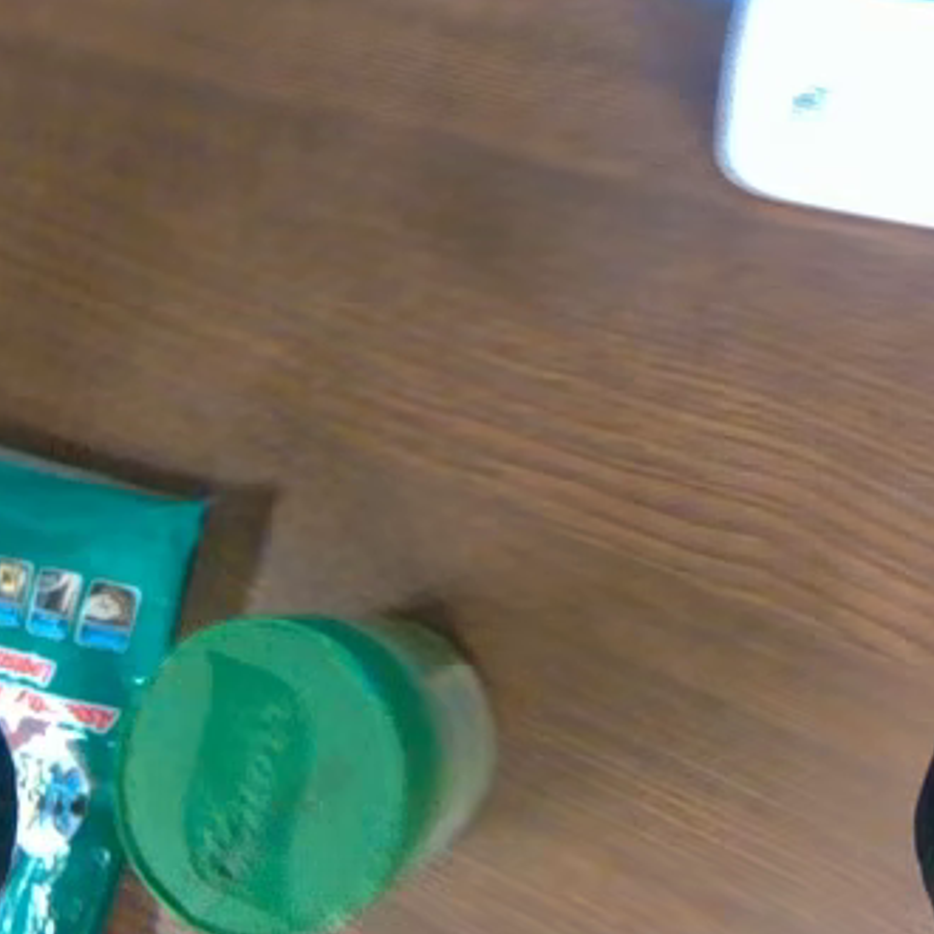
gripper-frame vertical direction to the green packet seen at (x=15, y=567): down
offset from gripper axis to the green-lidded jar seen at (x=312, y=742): left by 2.7 centimetres / down by 6.1 centimetres
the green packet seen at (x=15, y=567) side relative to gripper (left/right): left
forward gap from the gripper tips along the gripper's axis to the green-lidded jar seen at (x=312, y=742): 7.3 centimetres
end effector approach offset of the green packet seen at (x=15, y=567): 16.9 centimetres
